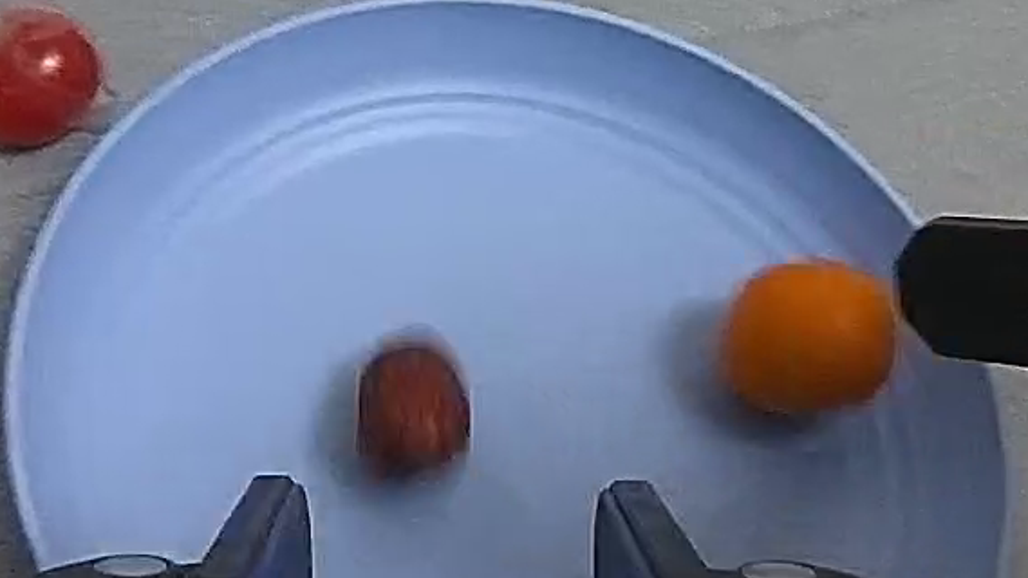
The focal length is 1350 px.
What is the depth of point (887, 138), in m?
0.344
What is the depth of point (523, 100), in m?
0.314
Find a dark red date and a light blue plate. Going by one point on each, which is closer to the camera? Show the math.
Dark red date: at (414, 407), depth ~ 25.2 cm
Light blue plate: at (318, 168), depth ~ 29.7 cm
Compare the depths: 25.2 < 29.7
Closer: dark red date
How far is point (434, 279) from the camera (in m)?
0.288
